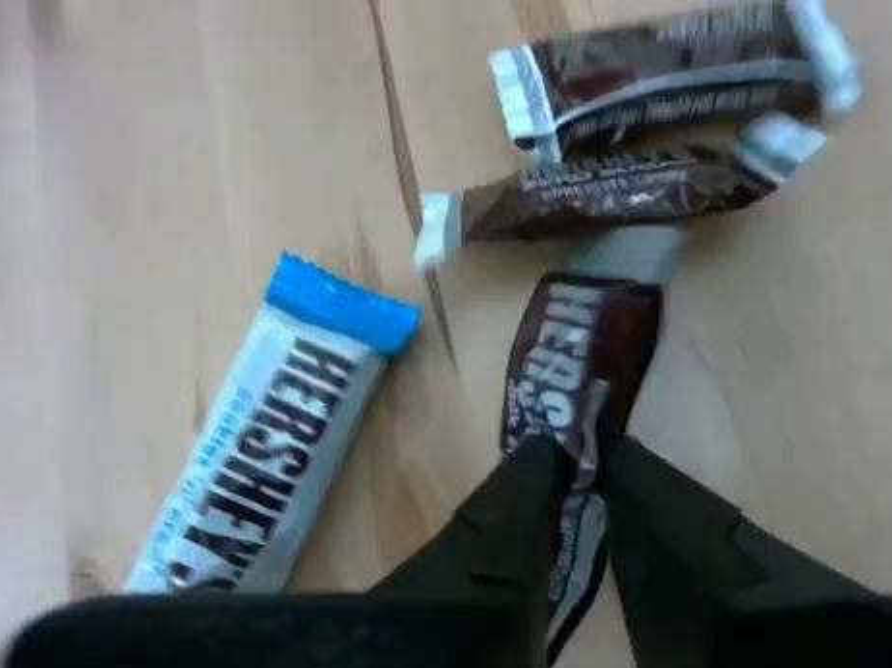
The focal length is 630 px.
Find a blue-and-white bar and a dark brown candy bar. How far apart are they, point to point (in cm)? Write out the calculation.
Blue-and-white bar: pixel (267, 454), depth ≈ 11.5 cm
Dark brown candy bar: pixel (580, 358), depth ≈ 11.2 cm
Offset across the image ≈ 6.0 cm
Depth offset = 11.5 - 11.2 = 0.3 cm
Distance = sqrt(offset across the image^2 + depth offset^2) = sqrt(6.0^2 + 0.3^2) = 6.0 cm
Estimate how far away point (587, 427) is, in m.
0.110
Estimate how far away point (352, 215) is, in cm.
14.0
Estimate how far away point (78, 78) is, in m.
0.153
